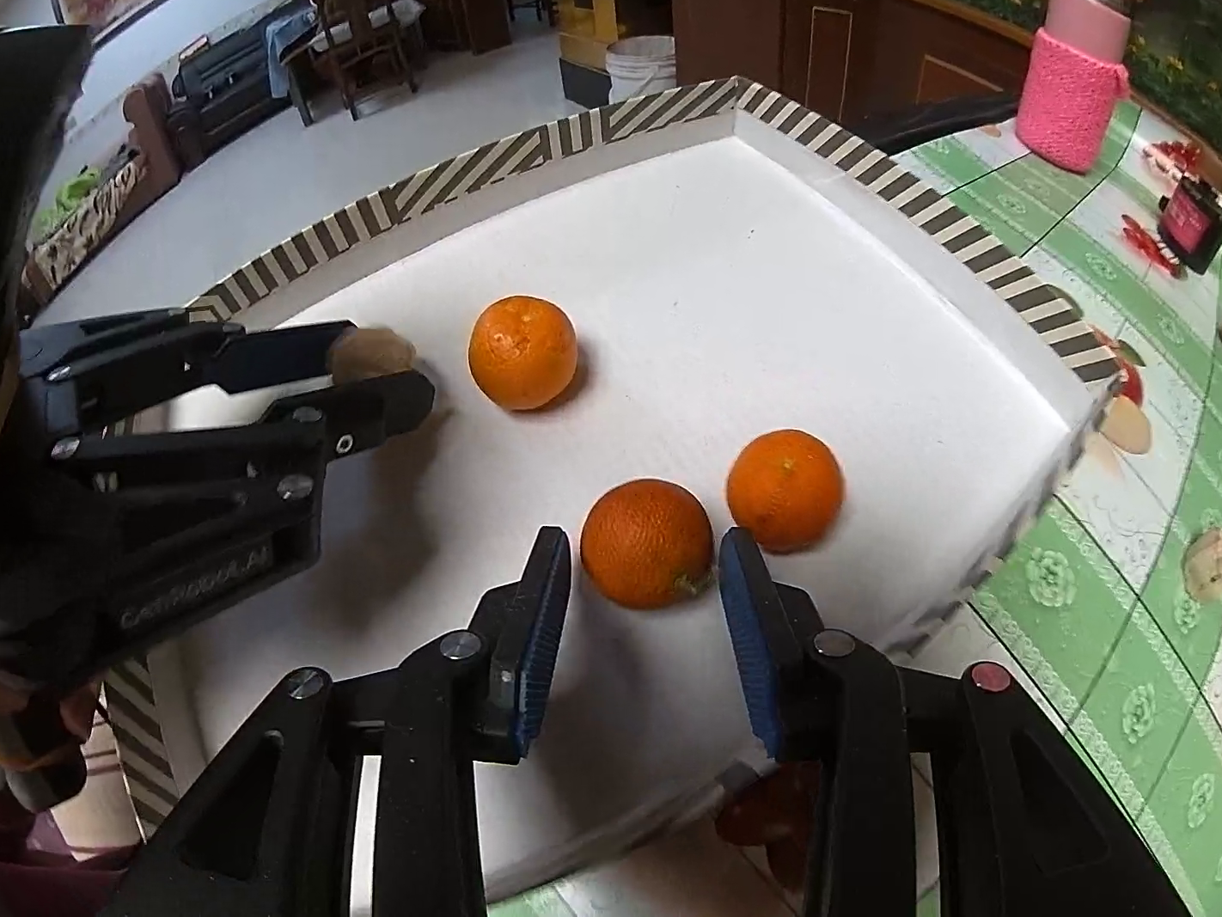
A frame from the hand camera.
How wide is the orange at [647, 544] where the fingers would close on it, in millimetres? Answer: Roughly 32 mm.
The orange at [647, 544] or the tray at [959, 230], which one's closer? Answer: The orange is in front.
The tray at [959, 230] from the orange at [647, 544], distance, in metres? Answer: About 0.167 m, straight-line.
